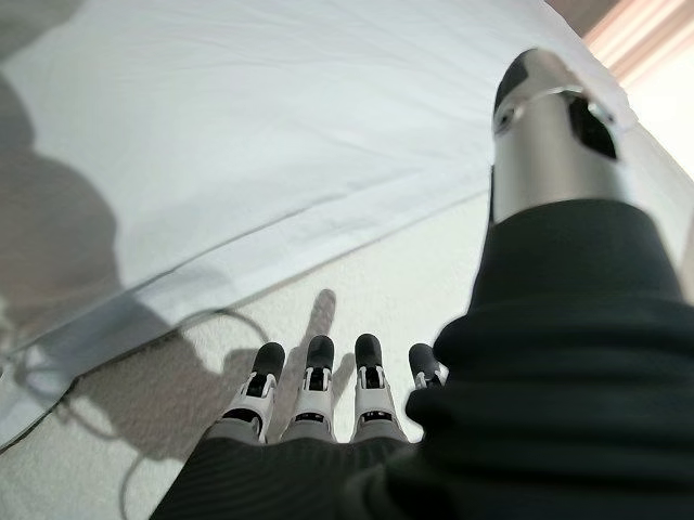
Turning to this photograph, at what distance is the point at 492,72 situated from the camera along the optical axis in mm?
543

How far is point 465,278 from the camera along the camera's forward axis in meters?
0.332

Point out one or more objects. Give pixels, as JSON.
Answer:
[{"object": "duvet", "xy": [272, 130]}]

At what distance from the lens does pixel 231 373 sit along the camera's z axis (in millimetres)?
231
